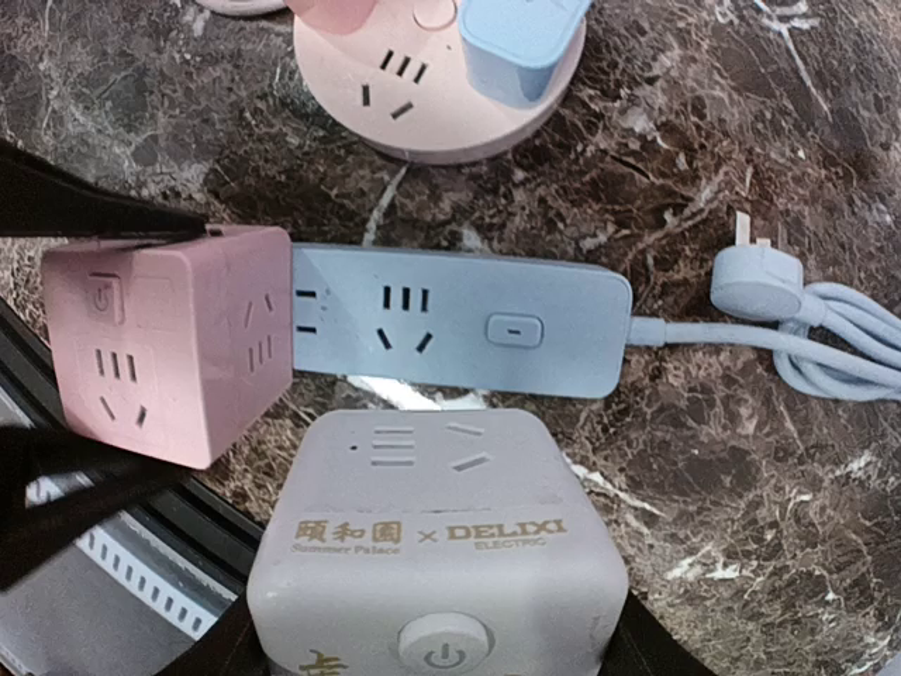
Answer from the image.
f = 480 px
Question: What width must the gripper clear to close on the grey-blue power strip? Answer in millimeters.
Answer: 44 millimetres.

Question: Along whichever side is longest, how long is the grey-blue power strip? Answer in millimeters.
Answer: 114 millimetres.

